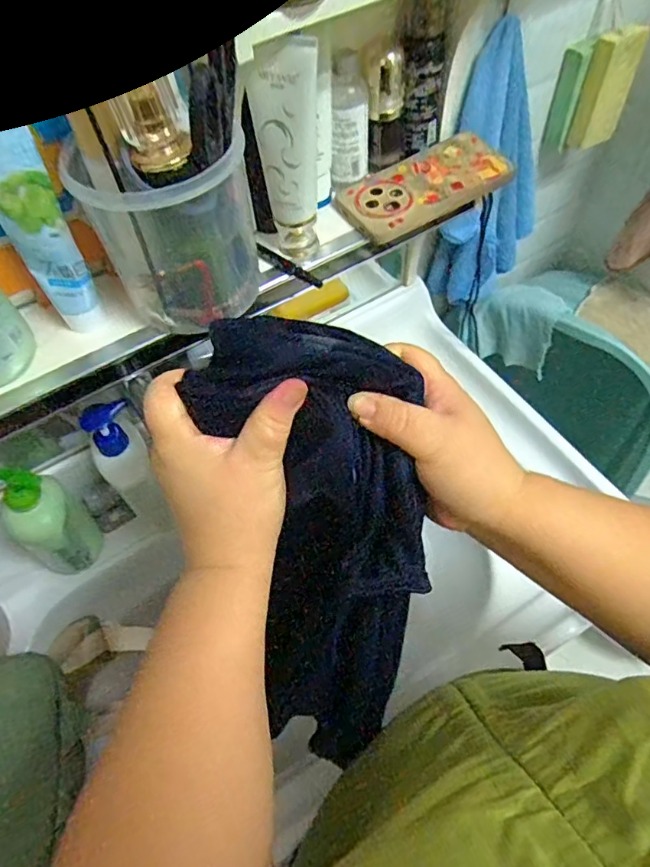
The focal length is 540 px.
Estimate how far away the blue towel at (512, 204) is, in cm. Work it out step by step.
Endpoints: (513, 14), (454, 307)
Physical size ≈ 37.1 cm
Size in pixels = sqrt((513 - 454)^2 + (307 - 14)^2) = 299 px
Depth = focal length * physical size / size in pixels = 540 * 37.1 / 299 = 67.0 cm
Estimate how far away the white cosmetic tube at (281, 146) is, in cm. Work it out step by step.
Endpoints: (292, 34), (293, 258)
Physical size ≈ 17.6 cm
Size in pixels = sqrt((293 - 292)^2 + (258 - 34)^2) = 224 px
Depth = focal length * physical size / size in pixels = 540 * 17.6 / 224 = 42.4 cm
